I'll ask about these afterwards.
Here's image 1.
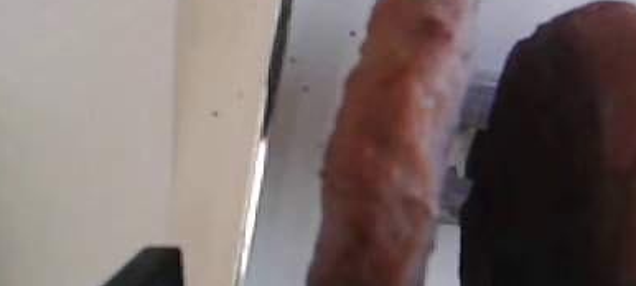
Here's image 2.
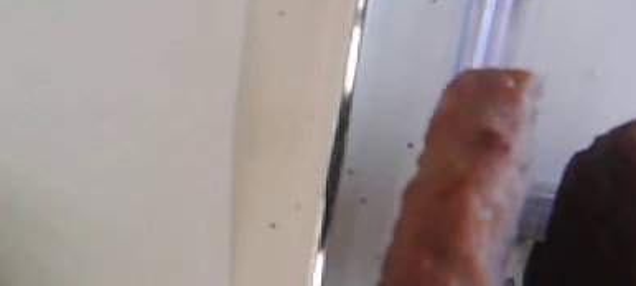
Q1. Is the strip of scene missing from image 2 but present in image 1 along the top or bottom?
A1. bottom

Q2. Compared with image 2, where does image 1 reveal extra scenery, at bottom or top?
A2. bottom

